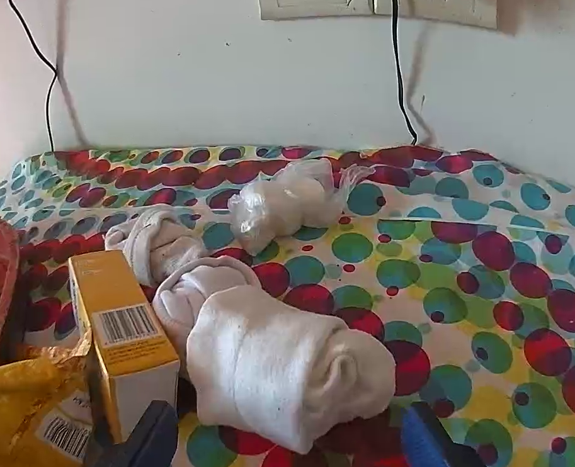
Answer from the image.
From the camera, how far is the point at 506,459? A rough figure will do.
It's 12cm away.
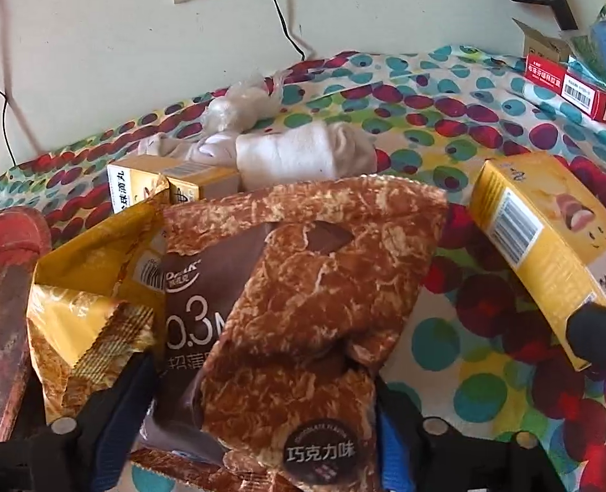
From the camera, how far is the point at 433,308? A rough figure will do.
It's 15cm away.
